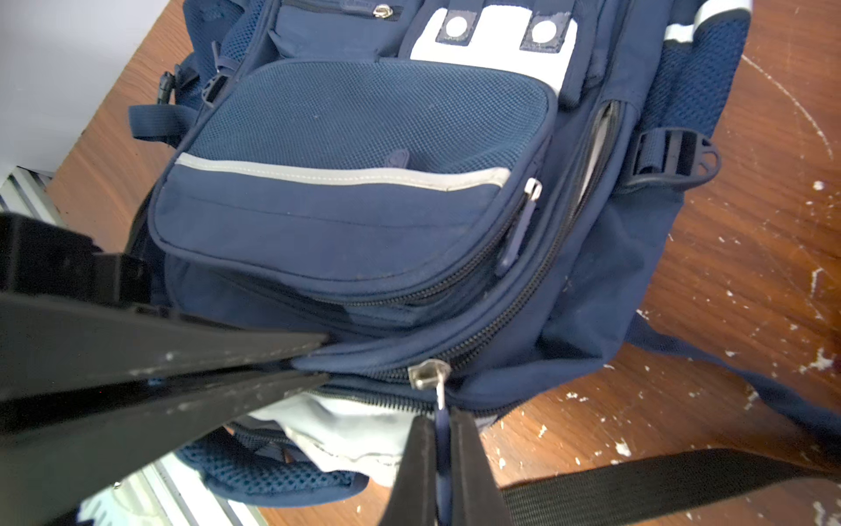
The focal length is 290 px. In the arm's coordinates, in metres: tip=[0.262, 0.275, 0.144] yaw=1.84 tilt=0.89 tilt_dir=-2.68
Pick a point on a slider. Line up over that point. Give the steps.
Slider: at (428, 373)
Where the gripper would land: (424, 428)
Error right in the picture ≈ 0.001 m
Error up in the picture ≈ 0.015 m
Picture right, in the arm's axes = (cos(yaw), sin(yaw)) = (cos(1.84), sin(1.84)) = (-0.266, 0.964)
Picture up, in the arm's axes = (-sin(yaw), cos(yaw)) = (-0.964, -0.266)
Move = error right × picture right + error up × picture up = 0.001 × (-0.266, 0.964) + 0.015 × (-0.964, -0.266) = (-0.015, -0.003) m
New position = tip + move = (0.262, 0.275) + (-0.015, -0.003) = (0.247, 0.272) m
Length of the move = √((-0.015)² + (-0.003)²) = 0.015 m
Lined up to begin with (within 0.02 m)? 0.015 < 0.02, so yes
